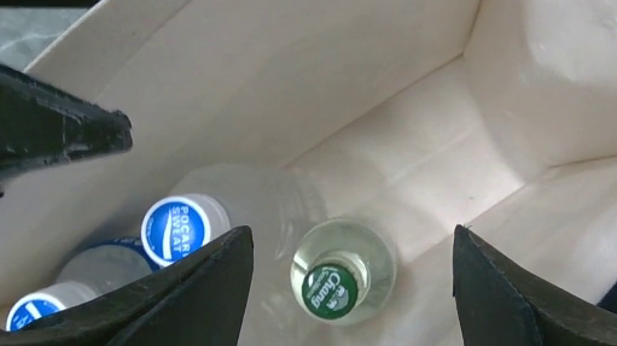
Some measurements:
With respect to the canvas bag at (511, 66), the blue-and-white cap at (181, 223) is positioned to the left in the frame.
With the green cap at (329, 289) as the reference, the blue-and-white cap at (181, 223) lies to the left in the picture.
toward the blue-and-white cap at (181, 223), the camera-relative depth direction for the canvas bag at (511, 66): closer
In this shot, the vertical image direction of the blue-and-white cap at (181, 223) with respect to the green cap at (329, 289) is up.
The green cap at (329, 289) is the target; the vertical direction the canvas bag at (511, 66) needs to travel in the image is down.
